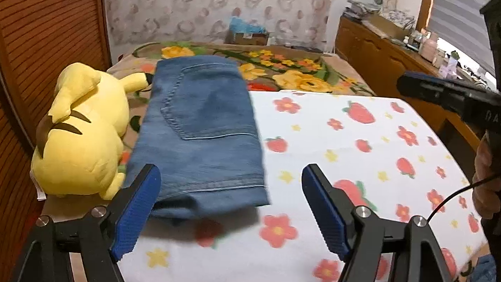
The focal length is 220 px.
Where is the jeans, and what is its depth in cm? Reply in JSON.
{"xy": [197, 137], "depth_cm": 27.4}
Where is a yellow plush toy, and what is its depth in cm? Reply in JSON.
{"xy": [84, 133], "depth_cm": 38.6}
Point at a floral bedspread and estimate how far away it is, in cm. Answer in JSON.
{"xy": [293, 70], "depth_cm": 117.8}
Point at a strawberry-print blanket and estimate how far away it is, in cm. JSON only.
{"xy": [360, 158], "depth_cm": 30.4}
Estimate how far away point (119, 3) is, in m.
1.621
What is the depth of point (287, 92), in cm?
43.5
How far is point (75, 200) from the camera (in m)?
0.398
